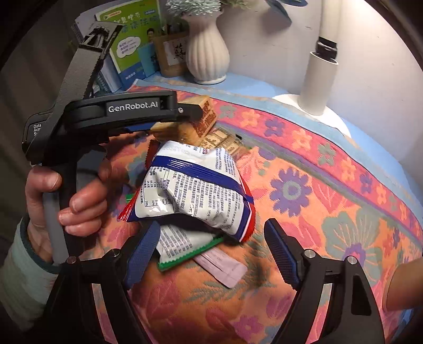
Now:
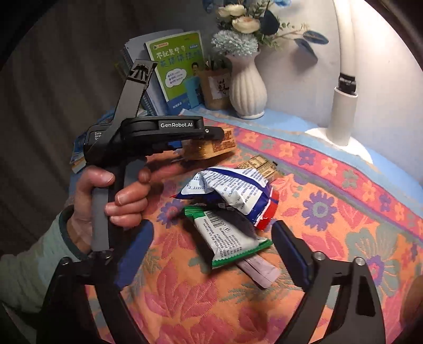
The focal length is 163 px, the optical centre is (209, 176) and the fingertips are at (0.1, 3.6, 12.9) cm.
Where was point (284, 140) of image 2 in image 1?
[247, 106]
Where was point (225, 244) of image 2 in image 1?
[172, 242]
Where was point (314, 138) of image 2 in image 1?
[283, 105]
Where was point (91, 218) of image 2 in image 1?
[46, 226]
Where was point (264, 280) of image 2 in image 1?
[228, 278]
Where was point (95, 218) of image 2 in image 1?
[49, 227]
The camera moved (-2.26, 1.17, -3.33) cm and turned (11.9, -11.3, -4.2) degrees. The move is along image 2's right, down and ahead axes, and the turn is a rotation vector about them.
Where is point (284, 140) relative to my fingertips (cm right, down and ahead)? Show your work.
Match in image 1: (247, 106)
Lens distortion: small
Corrected for the turn = (247, 106) rotated by (-11.9, 11.3, 4.2) degrees = (283, 144)
Parallax in y = 144 − 140 = 4 px, too small to triangulate
Depth by eye ≈ 25.1 cm
Right of the camera ≈ 12.7 cm
Down from the camera ≈ -6.1 cm
From the fingertips = (right, down, depth) − fingertips = (12.7, -6.1, 25.1) − (0.1, 3.6, 12.9) = (12.6, -9.7, 12.2) cm
If I closed now, would that point be between the fingertips? no
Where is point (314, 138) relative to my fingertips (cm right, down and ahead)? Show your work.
Match in image 1: (283, 105)
Lens distortion: too large to triangulate
Depth by eye ≈ 22.6 cm
Right of the camera ≈ 17.5 cm
Down from the camera ≈ -6.3 cm
From the fingertips = (right, down, depth) − fingertips = (17.5, -6.3, 22.6) − (0.1, 3.6, 12.9) = (17.4, -9.9, 9.7) cm
If I closed now, would that point be between the fingertips? no
